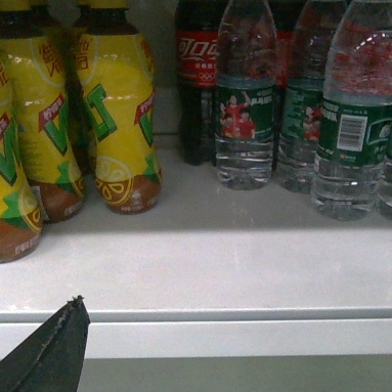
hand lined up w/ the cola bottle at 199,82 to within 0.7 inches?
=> No
